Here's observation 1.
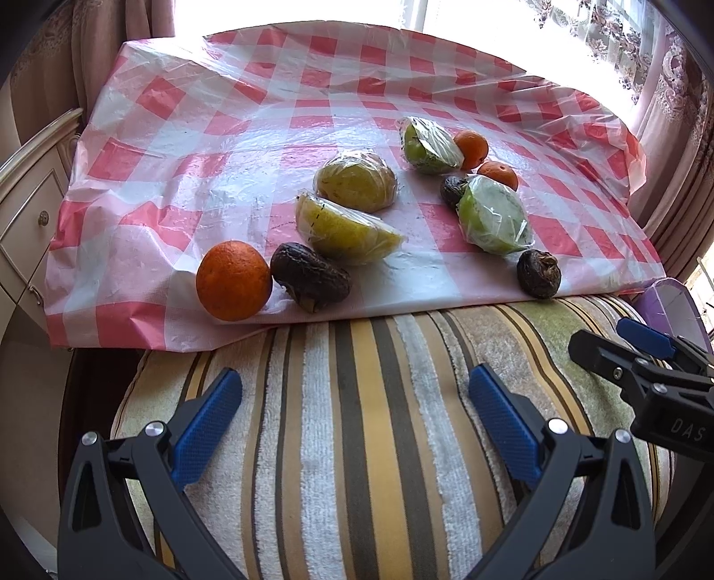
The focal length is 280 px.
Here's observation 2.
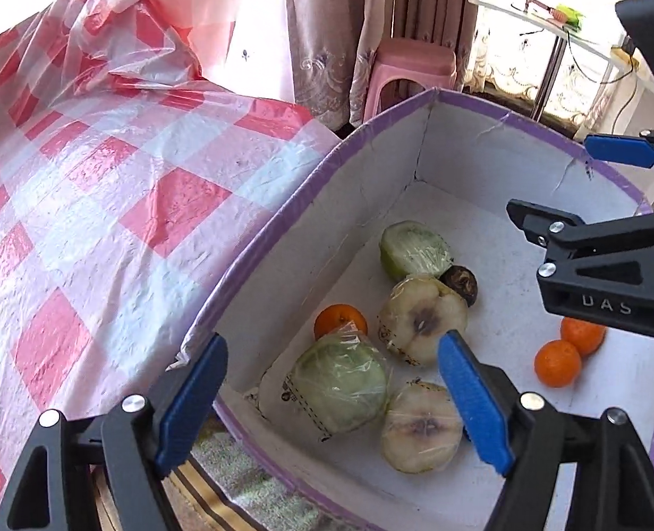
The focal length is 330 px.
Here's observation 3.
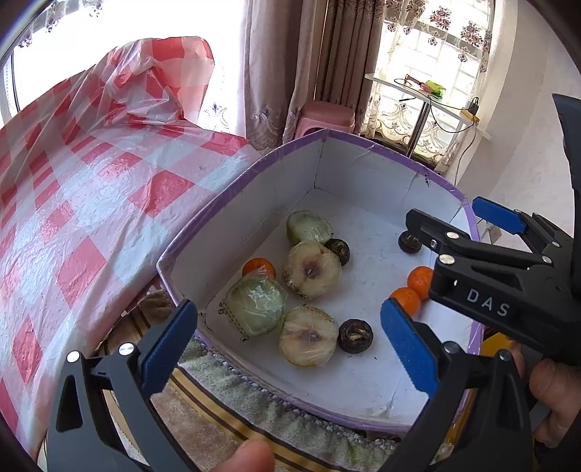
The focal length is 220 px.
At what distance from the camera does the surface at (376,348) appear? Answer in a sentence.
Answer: Seen from the camera, the surface at (376,348) lies at a depth of 8.7 in.
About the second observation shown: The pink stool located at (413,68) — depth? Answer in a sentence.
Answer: In camera coordinates, the pink stool located at (413,68) has a depth of 34.9 in.
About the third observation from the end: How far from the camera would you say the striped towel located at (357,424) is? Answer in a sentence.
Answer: The striped towel located at (357,424) appears at a camera distance of 3.7 in.
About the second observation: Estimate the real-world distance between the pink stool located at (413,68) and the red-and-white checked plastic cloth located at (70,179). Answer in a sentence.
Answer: Measured in 3D, the distance from the pink stool located at (413,68) to the red-and-white checked plastic cloth located at (70,179) is 39.8 in.
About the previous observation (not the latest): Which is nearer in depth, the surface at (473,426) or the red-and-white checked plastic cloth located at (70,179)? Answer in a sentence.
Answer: Between the surface at (473,426) and the red-and-white checked plastic cloth located at (70,179), the one closer to the camera is the surface at (473,426).
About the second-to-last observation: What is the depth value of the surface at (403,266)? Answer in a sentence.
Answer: The estimated depth of the surface at (403,266) from the camera is 9.6 in.
